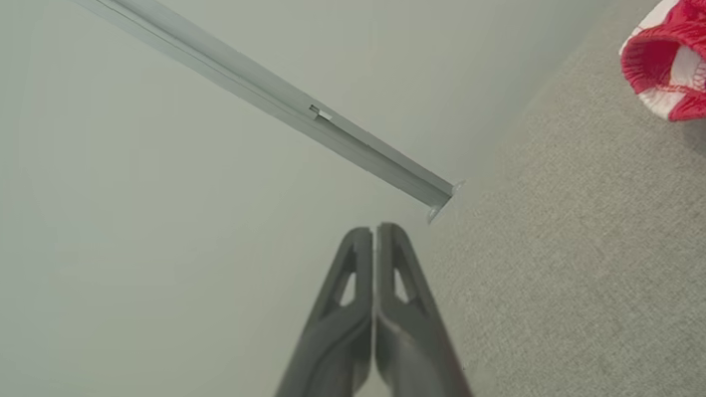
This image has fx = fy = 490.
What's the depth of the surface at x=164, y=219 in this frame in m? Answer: 0.861 m
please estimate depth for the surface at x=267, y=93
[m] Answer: 0.743 m
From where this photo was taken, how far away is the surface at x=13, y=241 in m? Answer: 0.894 m
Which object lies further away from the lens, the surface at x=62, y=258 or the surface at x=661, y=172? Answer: the surface at x=62, y=258
